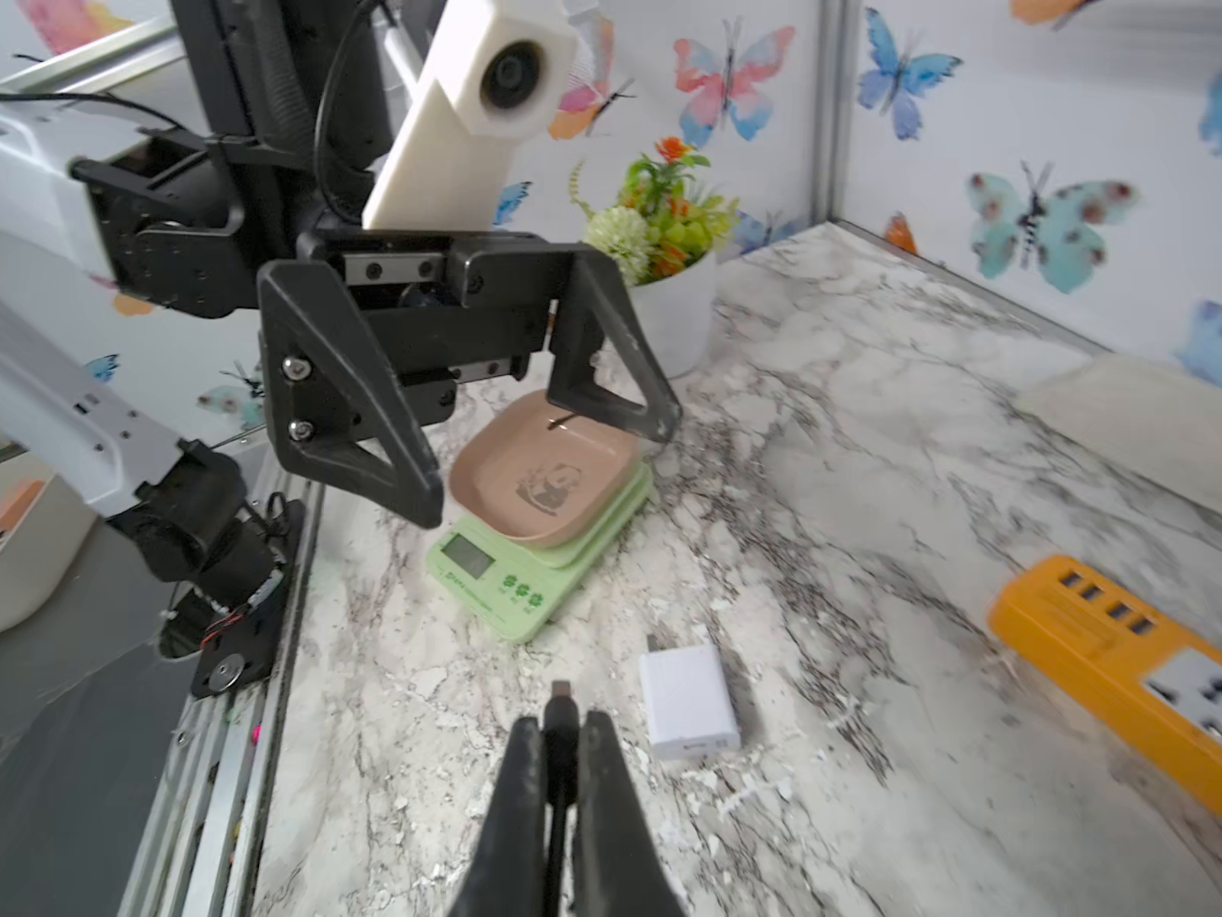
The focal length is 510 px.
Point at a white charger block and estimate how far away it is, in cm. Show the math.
Location: (683, 682)
Edge pixels: (645, 708), (728, 696)
Span in the image = √((728 - 645)² + (708 - 696)²) = 84 px
Actual span ≈ 4.8 cm
Distance = focal length · actual span / span in the image = 510 · 4.8 / 84 = 29.1 cm
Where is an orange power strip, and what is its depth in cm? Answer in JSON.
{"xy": [1121, 663], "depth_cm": 25.0}
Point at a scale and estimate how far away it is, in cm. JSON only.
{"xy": [510, 584], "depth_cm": 40.1}
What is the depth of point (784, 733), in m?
0.299
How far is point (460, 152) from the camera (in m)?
0.157
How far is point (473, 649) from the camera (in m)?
0.395
